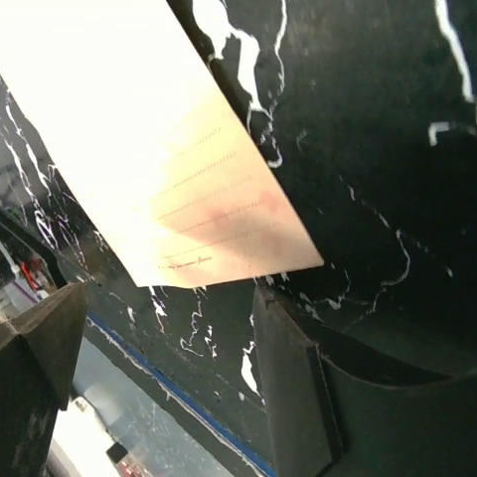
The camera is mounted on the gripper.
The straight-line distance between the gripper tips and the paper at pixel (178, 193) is 37 mm.
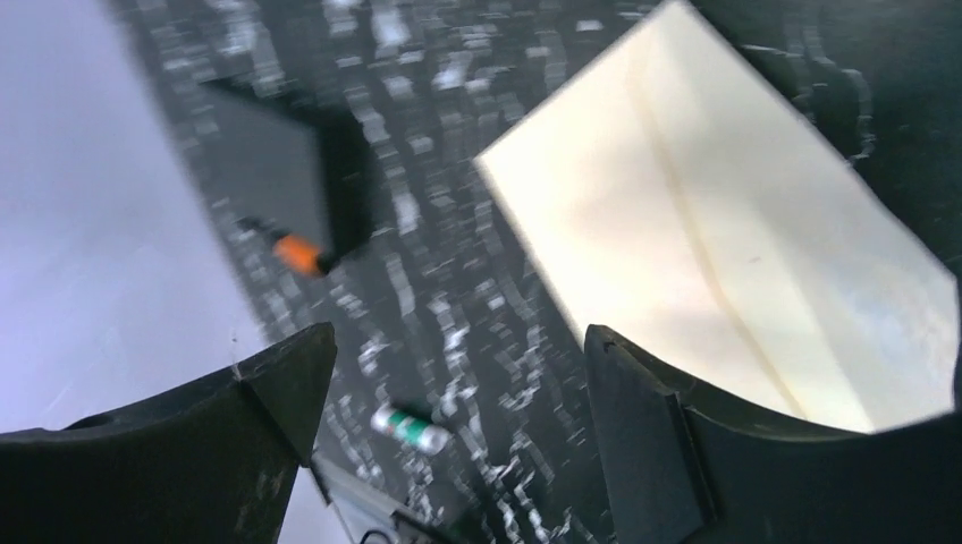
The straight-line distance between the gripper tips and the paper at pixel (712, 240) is 120 mm.
